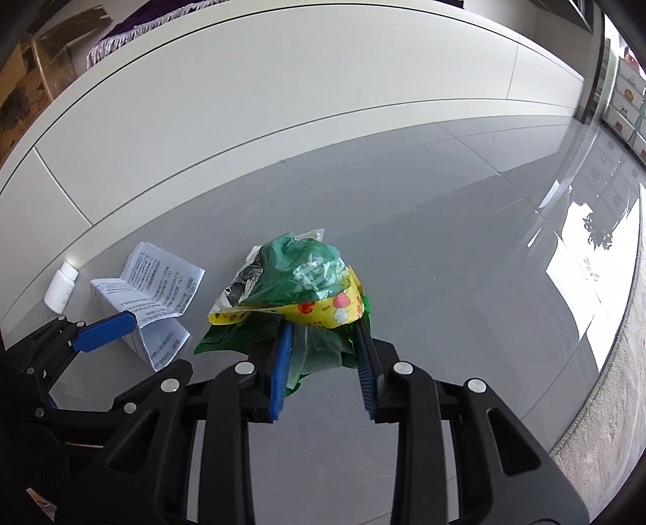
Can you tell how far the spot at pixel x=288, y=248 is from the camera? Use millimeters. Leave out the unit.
121
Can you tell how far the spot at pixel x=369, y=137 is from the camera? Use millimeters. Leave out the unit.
347
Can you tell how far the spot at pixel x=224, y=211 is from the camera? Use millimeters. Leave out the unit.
288
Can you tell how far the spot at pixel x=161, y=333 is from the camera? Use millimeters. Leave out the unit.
208
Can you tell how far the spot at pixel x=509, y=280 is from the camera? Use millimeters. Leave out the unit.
205
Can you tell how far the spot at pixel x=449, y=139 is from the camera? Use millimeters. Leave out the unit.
339
